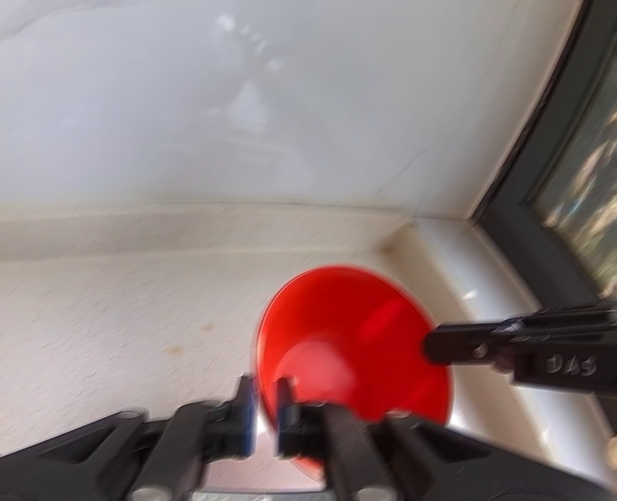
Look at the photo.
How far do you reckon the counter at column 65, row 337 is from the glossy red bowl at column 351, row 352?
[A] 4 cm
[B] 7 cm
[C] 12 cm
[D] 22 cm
[D]
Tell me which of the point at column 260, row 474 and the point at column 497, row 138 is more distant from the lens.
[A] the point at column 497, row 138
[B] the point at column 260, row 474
[A]
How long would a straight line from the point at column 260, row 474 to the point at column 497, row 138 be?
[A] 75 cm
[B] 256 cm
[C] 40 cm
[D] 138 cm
[C]
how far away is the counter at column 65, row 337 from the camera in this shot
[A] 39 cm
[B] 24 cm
[B]
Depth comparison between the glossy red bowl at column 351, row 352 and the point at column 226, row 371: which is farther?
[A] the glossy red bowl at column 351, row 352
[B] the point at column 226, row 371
[B]
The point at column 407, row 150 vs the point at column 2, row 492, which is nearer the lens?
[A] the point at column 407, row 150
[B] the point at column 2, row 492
[B]
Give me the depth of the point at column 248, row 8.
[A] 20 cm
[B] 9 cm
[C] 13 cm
[A]
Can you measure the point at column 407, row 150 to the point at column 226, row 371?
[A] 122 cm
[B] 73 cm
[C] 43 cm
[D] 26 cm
[D]
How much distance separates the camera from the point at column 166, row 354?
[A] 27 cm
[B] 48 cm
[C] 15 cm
[A]
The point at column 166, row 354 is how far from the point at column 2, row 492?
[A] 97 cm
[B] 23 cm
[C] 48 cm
[B]
